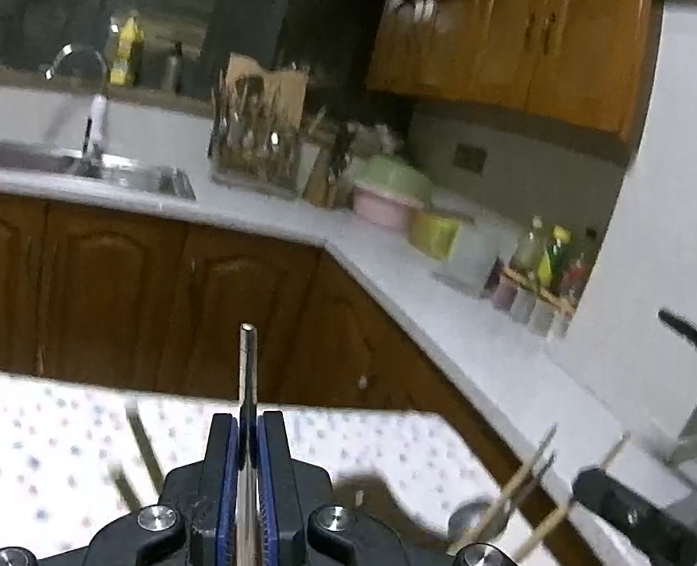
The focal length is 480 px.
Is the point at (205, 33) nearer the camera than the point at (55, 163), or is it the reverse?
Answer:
the point at (55, 163)
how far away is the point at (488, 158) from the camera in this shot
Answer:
roughly 1.56 metres
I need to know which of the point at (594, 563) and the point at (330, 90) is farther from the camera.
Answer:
the point at (330, 90)
